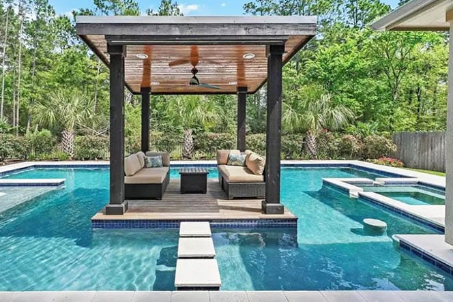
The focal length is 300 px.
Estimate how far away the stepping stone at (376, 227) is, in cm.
485.9
